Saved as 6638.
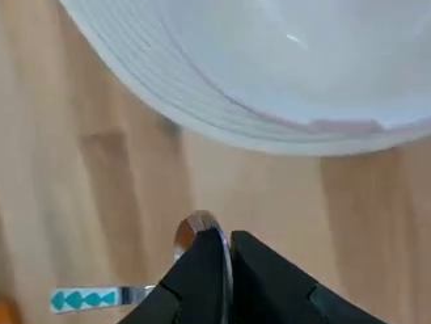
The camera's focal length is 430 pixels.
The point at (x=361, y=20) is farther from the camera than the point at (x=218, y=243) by 149 millimetres.
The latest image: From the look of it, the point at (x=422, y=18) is 232 millimetres from the camera.
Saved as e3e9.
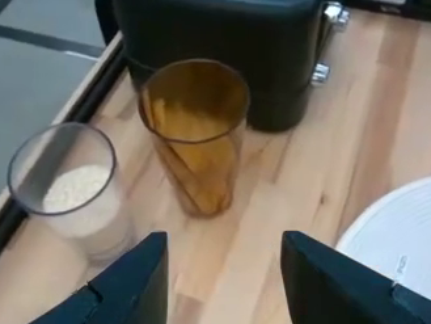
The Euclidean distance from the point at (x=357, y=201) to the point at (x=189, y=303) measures 214 millimetres.
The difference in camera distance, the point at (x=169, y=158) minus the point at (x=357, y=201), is -120 millimetres.
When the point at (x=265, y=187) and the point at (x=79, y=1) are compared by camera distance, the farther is the point at (x=79, y=1).
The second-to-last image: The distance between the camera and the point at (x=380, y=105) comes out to 211 millimetres.
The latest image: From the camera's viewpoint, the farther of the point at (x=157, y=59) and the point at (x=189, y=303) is the point at (x=157, y=59).
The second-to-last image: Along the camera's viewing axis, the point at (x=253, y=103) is 185 millimetres out.
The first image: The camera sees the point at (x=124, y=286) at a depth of 329 millimetres.
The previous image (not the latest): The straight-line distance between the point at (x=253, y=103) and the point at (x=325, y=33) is 98 millimetres.
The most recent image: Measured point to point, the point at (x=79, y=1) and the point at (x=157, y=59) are 1808 millimetres apart.
